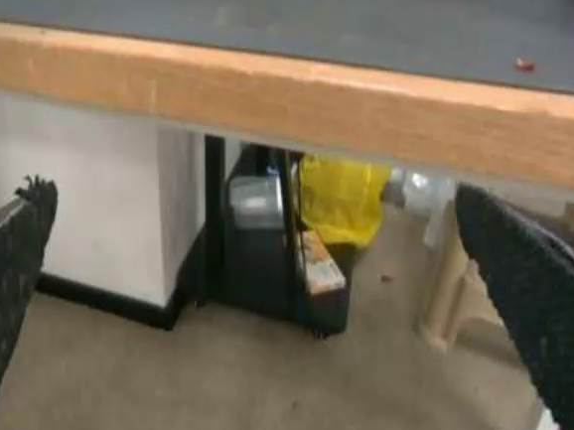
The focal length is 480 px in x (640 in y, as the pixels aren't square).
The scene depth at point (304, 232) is 1373 millimeters.
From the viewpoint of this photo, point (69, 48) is 235 millimeters away.
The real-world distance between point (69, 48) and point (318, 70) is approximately 128 millimeters.
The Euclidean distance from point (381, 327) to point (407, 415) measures 222 millimeters.
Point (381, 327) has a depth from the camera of 1339 millimeters.
